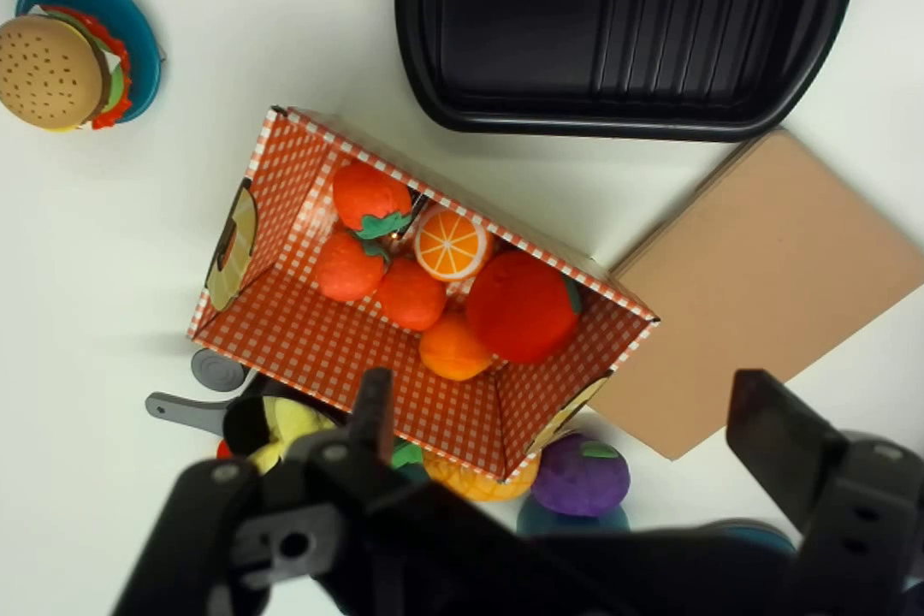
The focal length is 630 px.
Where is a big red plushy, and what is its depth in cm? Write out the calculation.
Pixel: (521, 308)
Endpoints: (474, 283), (570, 339)
Apparent size = sqrt((570 - 474)^2 + (339 - 283)^2) = 111 px
Actual size: about 7.7 cm
Distance = focal length * actual size / apparent size = 630 * 7.7 / 111 = 43.7 cm
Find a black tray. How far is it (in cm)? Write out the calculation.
Pixel: (534, 56)
Endpoints: (405, 71), (819, 71)
Apparent size = 819 - 405 = 414 px
Actual size: about 25.0 cm
Distance = focal length * actual size / apparent size = 630 * 25.0 / 414 = 38.0 cm
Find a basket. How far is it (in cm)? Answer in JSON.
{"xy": [319, 333], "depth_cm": 48.4}
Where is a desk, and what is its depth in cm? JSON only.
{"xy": [24, 291], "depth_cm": 54.5}
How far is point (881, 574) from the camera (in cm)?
7.9
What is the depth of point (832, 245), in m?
0.450
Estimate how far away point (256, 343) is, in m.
0.450
